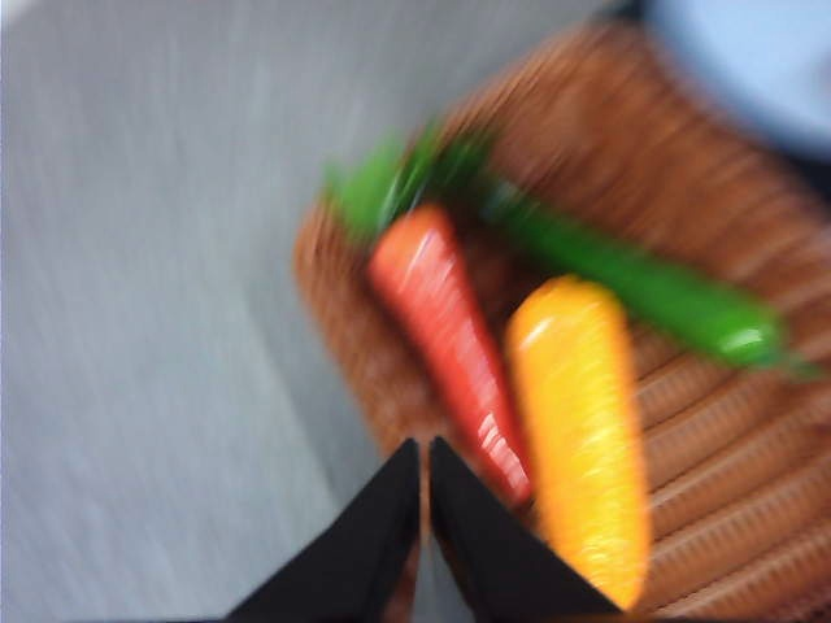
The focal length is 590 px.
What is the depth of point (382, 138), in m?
0.371
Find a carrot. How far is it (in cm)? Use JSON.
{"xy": [448, 343], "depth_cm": 27.3}
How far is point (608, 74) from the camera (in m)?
0.273
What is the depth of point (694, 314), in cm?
25.0
